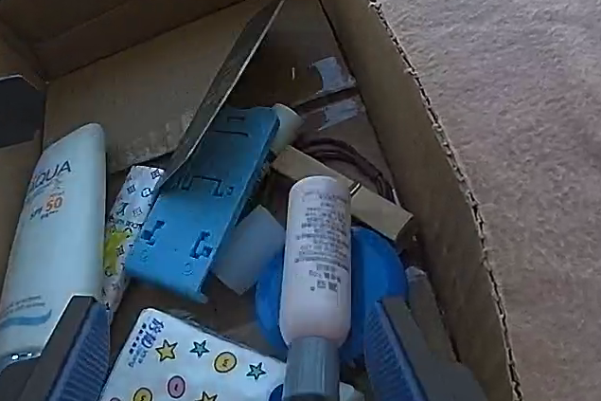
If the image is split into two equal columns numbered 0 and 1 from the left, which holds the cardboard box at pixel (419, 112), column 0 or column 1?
column 1

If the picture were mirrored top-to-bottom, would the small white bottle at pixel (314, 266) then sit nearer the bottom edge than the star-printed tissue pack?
yes

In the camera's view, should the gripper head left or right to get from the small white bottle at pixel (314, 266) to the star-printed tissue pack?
left

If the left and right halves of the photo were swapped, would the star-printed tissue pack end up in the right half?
yes

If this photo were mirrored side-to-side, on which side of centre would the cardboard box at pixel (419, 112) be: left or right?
left

